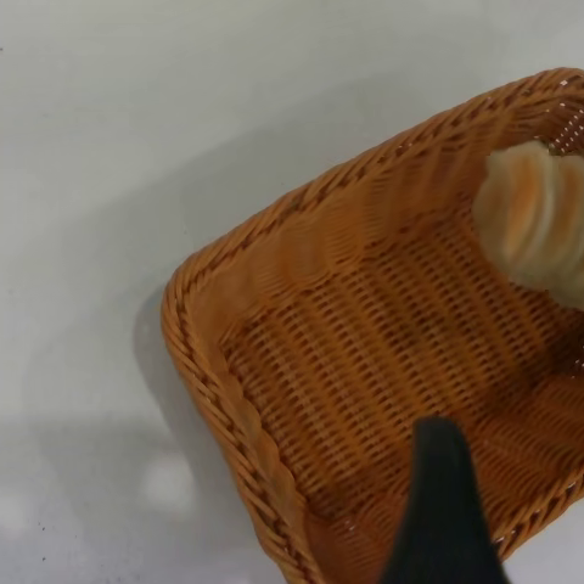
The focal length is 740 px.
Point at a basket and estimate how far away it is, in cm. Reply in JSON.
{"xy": [348, 315], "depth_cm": 45.2}
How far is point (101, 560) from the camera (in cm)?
39.7
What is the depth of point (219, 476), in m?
0.423
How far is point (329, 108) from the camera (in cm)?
48.9
